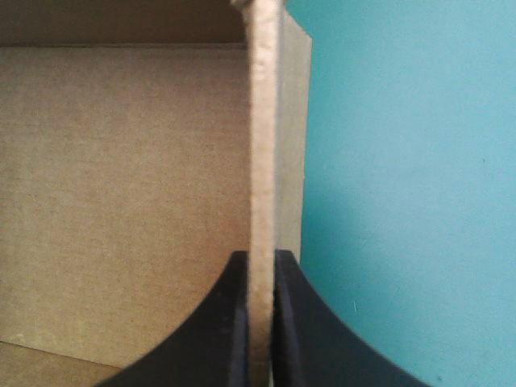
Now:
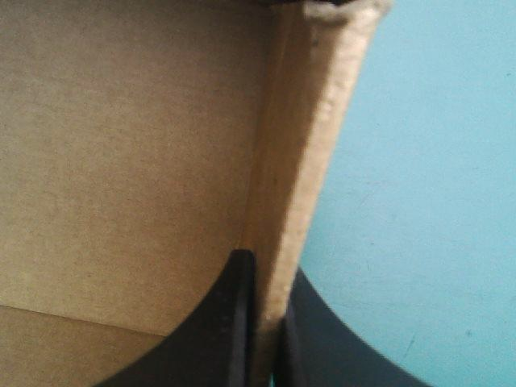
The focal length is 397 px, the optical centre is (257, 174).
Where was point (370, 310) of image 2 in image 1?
hidden
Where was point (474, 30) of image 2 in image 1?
[441, 125]
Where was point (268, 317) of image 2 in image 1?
moved
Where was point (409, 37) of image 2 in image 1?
[390, 129]
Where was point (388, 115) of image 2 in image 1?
[370, 185]
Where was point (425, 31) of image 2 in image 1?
[402, 126]
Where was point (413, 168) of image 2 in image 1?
[388, 226]
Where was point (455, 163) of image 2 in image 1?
[423, 225]
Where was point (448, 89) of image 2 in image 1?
[419, 168]
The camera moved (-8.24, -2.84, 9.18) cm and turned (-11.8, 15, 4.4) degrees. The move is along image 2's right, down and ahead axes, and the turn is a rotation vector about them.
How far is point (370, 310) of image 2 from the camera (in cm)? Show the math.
Same point in image 1: hidden, so can't triangulate
Depth by eye ≈ 25.6 cm
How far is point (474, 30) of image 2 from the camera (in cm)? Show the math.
Same point in image 1: (441, 125)
Lens distortion: small
Without the rotation = (441, 125) rotated by (11.8, -15, -4.4) degrees = (324, 36)
Disparity in x = 324 − 474 = -150 px
Pixels from centre = 324 − 257 = 67 px
Depth = (focal length × move right − pixels from centre × move ahead) / disparity = (397 × (-8.24) − 67 × 9.18) / (-150) = (-3271.28 − 615.06) / (-150) = -3886.34 / (-150) = 25.9 cm
